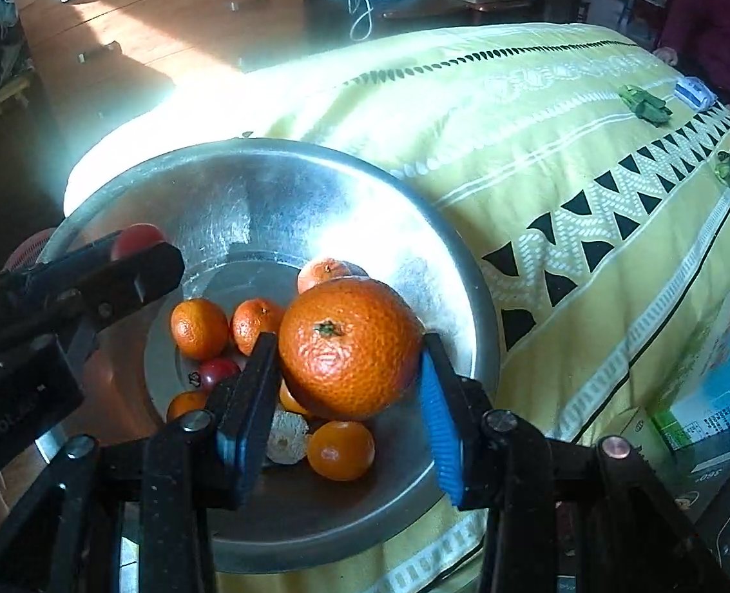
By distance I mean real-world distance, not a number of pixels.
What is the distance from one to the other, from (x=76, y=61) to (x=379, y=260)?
3.171 feet

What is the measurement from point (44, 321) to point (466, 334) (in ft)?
0.695

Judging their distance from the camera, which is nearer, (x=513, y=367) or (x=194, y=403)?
(x=194, y=403)

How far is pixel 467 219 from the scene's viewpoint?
13.82 inches

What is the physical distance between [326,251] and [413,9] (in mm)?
1180

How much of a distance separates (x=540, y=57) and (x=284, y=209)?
0.610 m

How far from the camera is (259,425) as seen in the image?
8.4 centimetres

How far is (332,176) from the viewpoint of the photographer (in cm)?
29.0

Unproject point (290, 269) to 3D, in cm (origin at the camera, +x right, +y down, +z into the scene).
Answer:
(-6.0, -2.1, 31.3)

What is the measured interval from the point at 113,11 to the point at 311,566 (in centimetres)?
108.2

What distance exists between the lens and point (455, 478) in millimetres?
72

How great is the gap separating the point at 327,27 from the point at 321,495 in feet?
4.126

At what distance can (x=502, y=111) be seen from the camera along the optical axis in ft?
1.520

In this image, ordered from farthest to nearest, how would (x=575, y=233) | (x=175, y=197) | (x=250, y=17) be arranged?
(x=250, y=17)
(x=575, y=233)
(x=175, y=197)

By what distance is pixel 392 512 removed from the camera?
160 mm

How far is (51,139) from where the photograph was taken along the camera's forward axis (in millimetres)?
756

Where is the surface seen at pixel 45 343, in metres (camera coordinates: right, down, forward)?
(-0.073, 0.013, 0.069)

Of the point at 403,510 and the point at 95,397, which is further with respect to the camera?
the point at 95,397

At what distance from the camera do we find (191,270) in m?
0.288

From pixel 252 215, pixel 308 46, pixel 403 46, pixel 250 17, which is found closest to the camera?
pixel 252 215

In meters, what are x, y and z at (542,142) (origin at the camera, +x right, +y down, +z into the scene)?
(0.226, -0.186, 0.433)

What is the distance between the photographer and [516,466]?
2.59 inches
